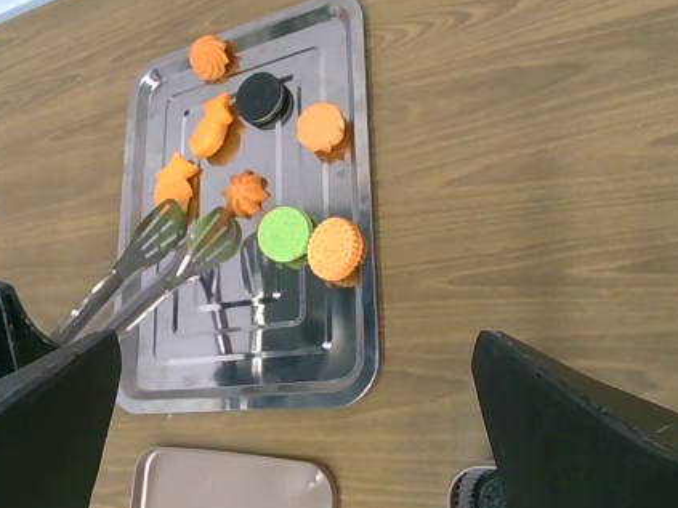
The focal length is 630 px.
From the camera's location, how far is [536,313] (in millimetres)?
413

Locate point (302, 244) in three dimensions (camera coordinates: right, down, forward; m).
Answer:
(-0.029, -0.007, 0.489)

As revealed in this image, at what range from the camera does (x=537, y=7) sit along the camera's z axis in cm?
46.3

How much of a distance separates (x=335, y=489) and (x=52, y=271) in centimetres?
38.4

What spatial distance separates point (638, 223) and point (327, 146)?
0.747 feet

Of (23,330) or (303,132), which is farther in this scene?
(303,132)

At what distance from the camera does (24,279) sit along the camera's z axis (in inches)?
25.67

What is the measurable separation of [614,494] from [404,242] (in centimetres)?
39.3

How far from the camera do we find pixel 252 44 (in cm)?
58.0

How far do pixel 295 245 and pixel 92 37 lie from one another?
1.316 feet

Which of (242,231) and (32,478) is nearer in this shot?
(32,478)

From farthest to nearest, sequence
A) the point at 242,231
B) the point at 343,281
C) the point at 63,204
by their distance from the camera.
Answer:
the point at 63,204 → the point at 242,231 → the point at 343,281

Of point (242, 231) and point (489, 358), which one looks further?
point (242, 231)

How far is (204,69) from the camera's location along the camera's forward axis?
581 mm

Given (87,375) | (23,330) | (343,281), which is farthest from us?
(343,281)

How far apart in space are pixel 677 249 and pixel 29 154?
650 mm

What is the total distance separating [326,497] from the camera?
0.44m

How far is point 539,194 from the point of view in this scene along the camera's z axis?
43.0 centimetres

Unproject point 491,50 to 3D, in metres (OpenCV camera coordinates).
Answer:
(0.111, -0.150, 0.471)

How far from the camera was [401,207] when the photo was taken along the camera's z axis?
1.554 ft

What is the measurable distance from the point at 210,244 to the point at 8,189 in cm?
34.2

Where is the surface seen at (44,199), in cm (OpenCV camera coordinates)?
(-32.5, -6.0, 66.8)

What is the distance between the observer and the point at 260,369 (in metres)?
0.49
